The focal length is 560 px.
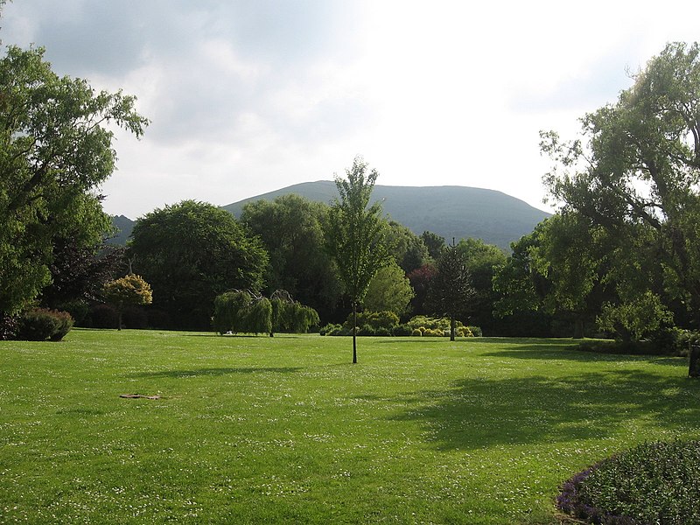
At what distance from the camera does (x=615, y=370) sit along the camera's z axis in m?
28.0

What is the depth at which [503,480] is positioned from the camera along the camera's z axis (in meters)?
8.67

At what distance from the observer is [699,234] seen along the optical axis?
23.2 meters

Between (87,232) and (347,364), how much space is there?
49.7 ft

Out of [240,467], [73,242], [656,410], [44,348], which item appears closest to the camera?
[240,467]

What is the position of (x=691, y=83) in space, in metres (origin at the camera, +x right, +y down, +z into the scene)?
(14.99, -7.85, 24.39)

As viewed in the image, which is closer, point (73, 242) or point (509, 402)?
point (509, 402)

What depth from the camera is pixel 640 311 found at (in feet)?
84.7

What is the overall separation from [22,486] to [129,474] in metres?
1.45

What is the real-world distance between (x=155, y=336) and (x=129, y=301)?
36.4 ft

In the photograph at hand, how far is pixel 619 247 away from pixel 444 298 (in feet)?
93.4

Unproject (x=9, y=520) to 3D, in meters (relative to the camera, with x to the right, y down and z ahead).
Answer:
(-4.21, 3.18, 6.87)

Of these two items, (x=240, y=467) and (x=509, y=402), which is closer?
(x=240, y=467)

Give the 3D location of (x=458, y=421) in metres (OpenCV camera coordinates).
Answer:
(2.65, 3.89, 13.62)

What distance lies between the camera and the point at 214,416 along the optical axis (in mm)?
13203

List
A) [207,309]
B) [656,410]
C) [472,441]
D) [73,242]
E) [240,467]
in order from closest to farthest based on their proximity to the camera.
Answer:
[240,467], [472,441], [656,410], [73,242], [207,309]

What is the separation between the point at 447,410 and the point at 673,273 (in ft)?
53.8

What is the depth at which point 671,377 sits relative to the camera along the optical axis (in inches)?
977

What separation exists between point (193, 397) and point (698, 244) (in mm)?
20976

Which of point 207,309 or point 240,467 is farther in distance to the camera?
point 207,309

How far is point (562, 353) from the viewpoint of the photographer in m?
39.6

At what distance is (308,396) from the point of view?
16641mm

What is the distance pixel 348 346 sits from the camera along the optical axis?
40.7 m
